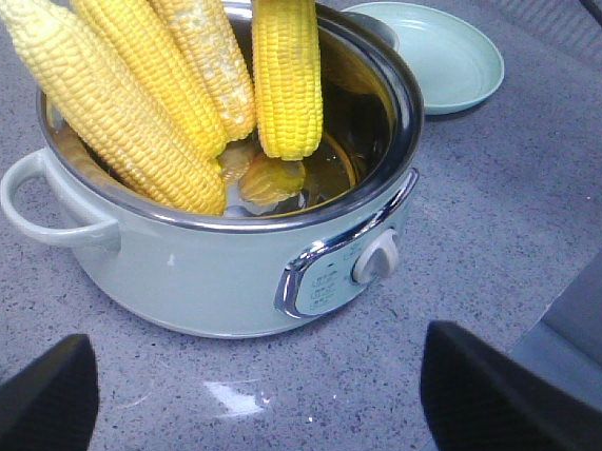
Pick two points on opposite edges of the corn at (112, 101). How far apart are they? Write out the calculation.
True size ≈ 4.4 cm
Edge pixels: (78, 133), (136, 81)
Size in the image = sqrt((136 - 78)^2 + (133 - 81)^2) = 78 px
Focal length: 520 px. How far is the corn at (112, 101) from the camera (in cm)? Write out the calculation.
Depth = focal length * true size / size in the image = 520 * 4.4 / 78 = 29.3 cm
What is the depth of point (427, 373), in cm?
11.8
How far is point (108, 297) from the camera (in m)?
0.383
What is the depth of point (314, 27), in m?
0.374
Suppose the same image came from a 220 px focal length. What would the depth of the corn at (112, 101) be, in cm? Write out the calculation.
Depth = focal length * true size / size in the image = 220 * 4.4 / 78 = 12.4 cm
